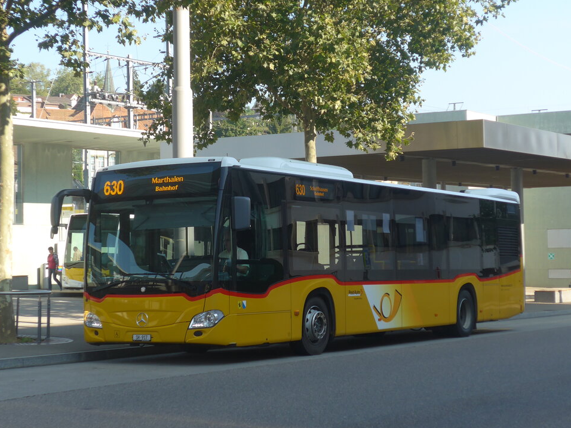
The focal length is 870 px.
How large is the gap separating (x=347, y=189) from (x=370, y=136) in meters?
6.88

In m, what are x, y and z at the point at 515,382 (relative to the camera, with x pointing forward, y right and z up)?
(10.45, 2.72, -2.00)

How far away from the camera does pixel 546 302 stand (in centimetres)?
3480

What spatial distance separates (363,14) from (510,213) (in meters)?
5.91

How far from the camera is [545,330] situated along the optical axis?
19.2 meters

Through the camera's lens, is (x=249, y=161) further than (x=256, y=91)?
No

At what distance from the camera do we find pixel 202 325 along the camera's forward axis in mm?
12015

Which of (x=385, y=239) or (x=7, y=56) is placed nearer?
(x=7, y=56)

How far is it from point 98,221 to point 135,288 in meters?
1.36

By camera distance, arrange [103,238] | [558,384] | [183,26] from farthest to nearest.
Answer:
[183,26] → [103,238] → [558,384]

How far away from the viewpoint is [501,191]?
20.6 m

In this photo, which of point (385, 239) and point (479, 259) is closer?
point (385, 239)

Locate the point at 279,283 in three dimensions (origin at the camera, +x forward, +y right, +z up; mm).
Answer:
(13013, -85, -1031)

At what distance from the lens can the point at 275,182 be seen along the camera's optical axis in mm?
13317

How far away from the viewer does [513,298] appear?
67.6ft

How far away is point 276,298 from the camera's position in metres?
12.9

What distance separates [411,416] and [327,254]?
621 cm

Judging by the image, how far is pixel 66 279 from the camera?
33.5 m

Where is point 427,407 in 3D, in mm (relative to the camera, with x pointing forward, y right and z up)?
(8627, 1393, -1894)

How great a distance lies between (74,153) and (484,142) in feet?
67.6

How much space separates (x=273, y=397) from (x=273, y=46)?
1168cm

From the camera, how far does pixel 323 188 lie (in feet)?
47.4

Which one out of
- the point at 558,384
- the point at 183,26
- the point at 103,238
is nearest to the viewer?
the point at 558,384
